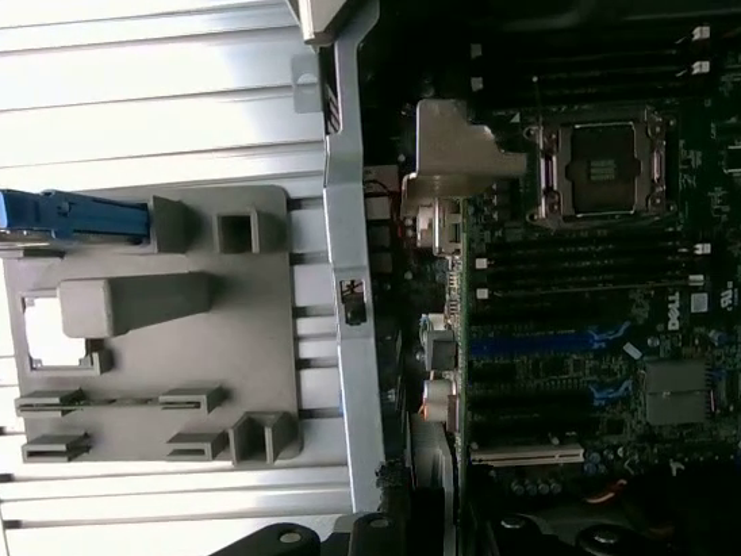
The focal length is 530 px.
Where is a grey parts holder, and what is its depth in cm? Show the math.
Pixel: (234, 344)
Opposite edges: (142, 189), (160, 459)
Size in pixels = sqrt((160 - 142)^2 + (459 - 189)^2) = 271 px
True size: about 20.6 cm
Depth = focal length * true size / size in pixels = 530 * 20.6 / 271 = 40.3 cm
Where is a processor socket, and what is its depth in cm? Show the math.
Pixel: (601, 161)
Opposite edges: (539, 168), (665, 166)
Size in pixels = sqrt((665 - 539)^2 + (168 - 166)^2) = 126 px
True size: about 8.5 cm
Depth = focal length * true size / size in pixels = 530 * 8.5 / 126 = 35.8 cm
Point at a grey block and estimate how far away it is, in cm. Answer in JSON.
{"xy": [104, 307], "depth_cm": 25.7}
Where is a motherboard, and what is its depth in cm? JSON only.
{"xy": [630, 300], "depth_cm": 37.3}
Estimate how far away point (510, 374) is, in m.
0.384
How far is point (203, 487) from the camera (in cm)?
42.4
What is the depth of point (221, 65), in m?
0.377
